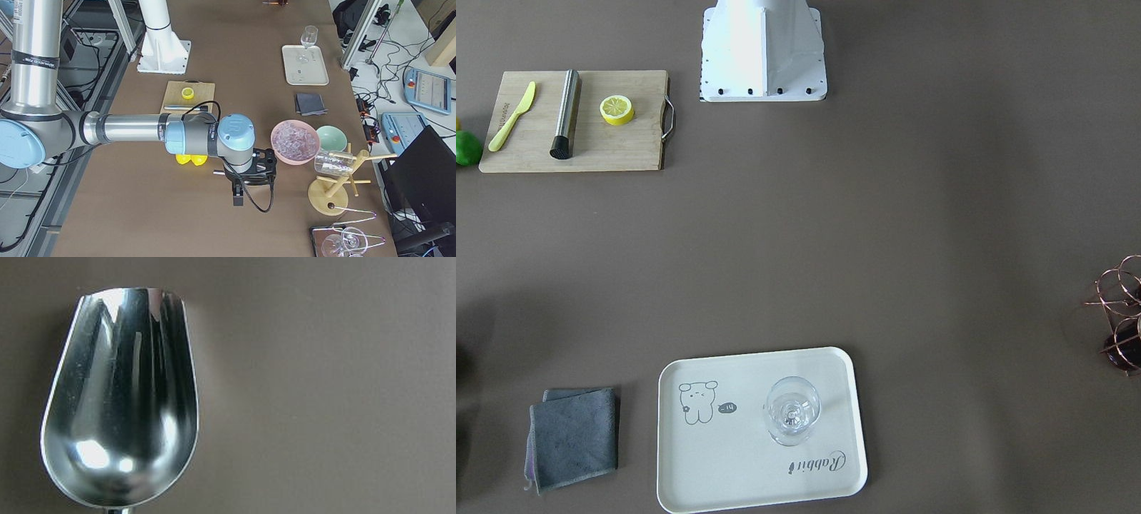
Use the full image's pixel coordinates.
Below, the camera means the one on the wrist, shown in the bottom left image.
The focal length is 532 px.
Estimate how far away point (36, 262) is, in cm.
38.1
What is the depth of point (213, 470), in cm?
37.3
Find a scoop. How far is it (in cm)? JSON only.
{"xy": [123, 416], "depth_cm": 35.3}
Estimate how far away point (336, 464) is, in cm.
37.4
